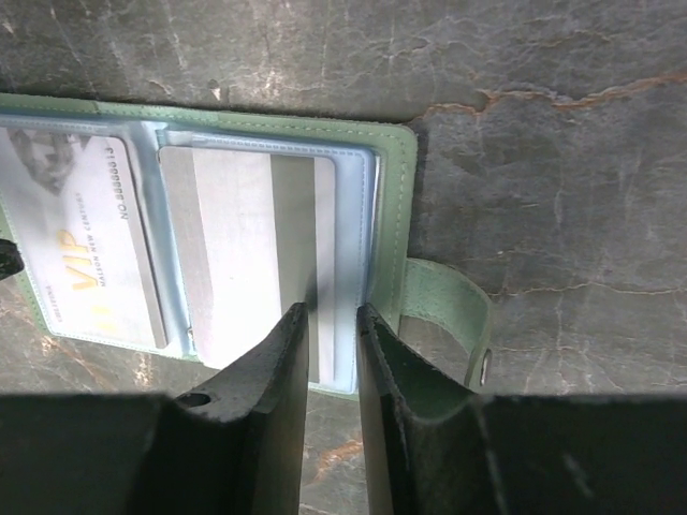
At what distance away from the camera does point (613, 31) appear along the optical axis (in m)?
0.106

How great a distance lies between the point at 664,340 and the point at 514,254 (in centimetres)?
5.2

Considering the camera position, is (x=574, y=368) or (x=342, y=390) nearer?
(x=574, y=368)

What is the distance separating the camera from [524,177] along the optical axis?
0.414ft

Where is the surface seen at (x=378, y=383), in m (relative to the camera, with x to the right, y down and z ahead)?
(0.006, 0.023, 0.085)

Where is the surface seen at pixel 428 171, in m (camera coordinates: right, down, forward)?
(0.024, -0.024, 0.132)

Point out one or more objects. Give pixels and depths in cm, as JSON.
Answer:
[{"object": "pocketed card", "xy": [83, 236], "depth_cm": 16.3}]

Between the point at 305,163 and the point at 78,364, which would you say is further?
the point at 78,364

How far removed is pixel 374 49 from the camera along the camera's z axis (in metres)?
0.120

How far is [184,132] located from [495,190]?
94 mm

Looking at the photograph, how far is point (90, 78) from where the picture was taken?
145 mm

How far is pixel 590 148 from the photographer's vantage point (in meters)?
0.119

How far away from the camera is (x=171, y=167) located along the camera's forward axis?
0.143 meters

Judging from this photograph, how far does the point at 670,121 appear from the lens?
111mm

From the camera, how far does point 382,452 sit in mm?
70

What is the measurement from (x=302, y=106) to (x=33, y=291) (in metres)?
0.136
